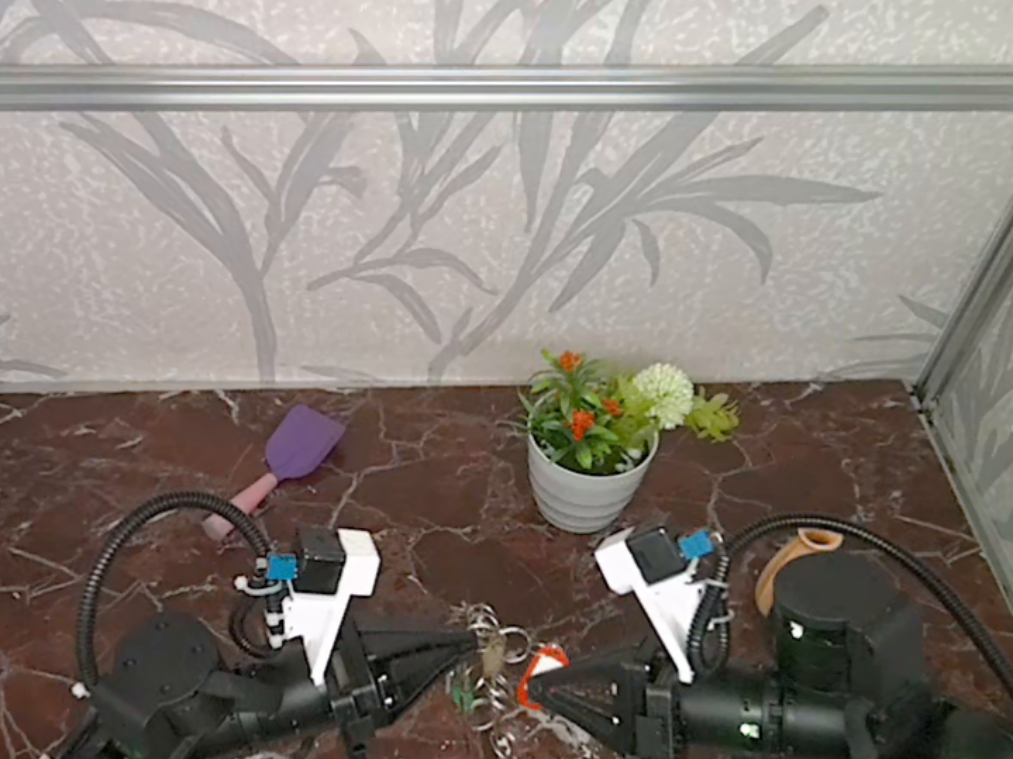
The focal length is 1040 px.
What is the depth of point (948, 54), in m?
0.961
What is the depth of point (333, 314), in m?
1.201
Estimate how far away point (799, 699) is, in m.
0.577
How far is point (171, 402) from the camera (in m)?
1.218
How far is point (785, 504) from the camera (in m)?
1.133
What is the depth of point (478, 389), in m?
1.241
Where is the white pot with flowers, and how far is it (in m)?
(591, 440), 0.993 m
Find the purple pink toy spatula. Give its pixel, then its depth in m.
(302, 440), 1.175 m
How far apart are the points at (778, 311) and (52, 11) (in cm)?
83.0
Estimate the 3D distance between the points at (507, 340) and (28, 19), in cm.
60.3
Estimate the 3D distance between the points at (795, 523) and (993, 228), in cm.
69.7
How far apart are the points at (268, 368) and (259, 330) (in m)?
0.063
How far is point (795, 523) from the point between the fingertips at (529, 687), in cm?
19.3
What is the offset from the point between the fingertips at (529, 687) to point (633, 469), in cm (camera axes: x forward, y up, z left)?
36.7, 14.4, -15.0
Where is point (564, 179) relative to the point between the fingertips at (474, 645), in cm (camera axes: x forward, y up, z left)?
39.8, 41.8, -12.3
